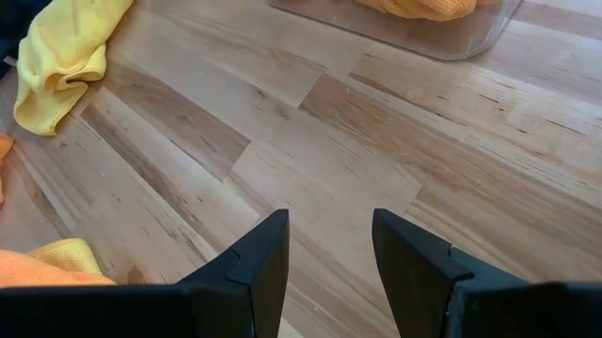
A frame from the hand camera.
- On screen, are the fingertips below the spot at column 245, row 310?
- No.
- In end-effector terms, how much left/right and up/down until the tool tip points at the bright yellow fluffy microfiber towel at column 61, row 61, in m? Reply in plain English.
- In the wrist camera view, aligning the jaws with the bright yellow fluffy microfiber towel at column 61, row 61 takes a move of 0.302 m left and 0.051 m up.
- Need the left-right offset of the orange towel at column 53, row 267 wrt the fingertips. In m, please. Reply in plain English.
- I need to move sideways to line up with the orange towel at column 53, row 267, and the move is 0.213 m left.
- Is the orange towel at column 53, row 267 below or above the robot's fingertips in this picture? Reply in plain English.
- In the picture, the orange towel at column 53, row 267 is below the robot's fingertips.
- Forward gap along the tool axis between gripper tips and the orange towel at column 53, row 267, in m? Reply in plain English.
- Counting only the direction the gripper points, the orange towel at column 53, row 267 is ahead of the jaw tips by 0.103 m.
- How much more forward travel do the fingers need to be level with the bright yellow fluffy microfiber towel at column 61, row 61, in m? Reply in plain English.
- Moving straight along its axis, the tool tip reaches the level of the bright yellow fluffy microfiber towel at column 61, row 61 after 0.285 m.
